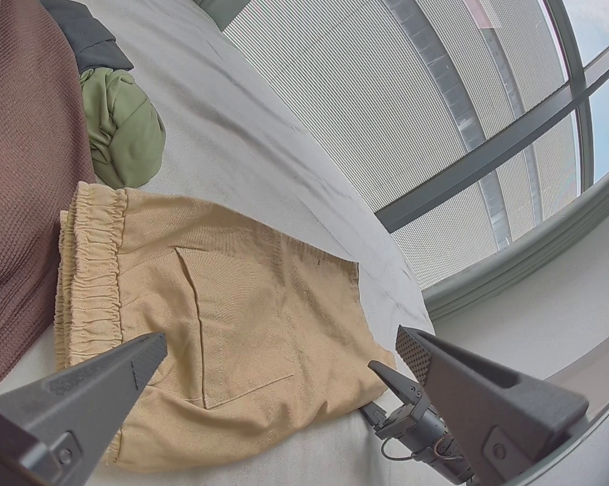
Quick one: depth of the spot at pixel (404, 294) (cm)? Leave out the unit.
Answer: 94.6
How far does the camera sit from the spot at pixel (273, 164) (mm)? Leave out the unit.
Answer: 475
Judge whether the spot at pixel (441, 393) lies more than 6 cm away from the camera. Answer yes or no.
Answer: Yes
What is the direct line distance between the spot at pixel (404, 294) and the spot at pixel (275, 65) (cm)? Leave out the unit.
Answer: 113.6
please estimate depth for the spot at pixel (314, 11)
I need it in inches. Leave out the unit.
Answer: 30.8
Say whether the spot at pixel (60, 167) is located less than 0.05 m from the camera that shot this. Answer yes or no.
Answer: No
